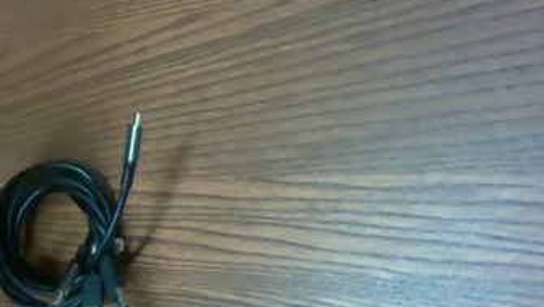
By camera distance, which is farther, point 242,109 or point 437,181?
point 242,109

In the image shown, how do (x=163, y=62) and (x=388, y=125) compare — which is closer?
(x=388, y=125)

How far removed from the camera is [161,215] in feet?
1.090

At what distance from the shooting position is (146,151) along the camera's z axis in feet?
1.148

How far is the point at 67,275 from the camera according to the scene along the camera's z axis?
0.323 metres

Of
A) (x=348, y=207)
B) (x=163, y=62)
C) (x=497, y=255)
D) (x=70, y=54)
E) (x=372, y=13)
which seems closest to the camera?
(x=497, y=255)

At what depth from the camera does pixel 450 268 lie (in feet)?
0.893

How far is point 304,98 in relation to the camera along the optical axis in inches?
12.82

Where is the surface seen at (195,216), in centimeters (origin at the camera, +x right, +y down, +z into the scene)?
(-4.8, 3.9, 32.4)

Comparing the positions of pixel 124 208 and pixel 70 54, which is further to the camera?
pixel 70 54

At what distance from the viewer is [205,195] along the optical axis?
0.326 m

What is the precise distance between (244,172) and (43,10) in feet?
0.802

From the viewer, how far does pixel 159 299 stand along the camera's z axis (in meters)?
0.314

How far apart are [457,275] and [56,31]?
34.1cm

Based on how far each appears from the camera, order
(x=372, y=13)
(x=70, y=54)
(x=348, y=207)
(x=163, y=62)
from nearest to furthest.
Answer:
1. (x=348, y=207)
2. (x=372, y=13)
3. (x=163, y=62)
4. (x=70, y=54)

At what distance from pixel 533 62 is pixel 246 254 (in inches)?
6.94

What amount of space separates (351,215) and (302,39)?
114 mm

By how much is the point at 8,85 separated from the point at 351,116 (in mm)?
285

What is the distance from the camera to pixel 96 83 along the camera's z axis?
0.384 m

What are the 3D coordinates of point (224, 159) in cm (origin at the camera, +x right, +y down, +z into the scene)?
(-3.0, 0.4, 33.0)

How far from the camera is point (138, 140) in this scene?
344mm

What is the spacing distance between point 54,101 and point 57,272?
0.442 ft

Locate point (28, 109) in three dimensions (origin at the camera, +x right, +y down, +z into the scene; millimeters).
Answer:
(-194, -36, 400)
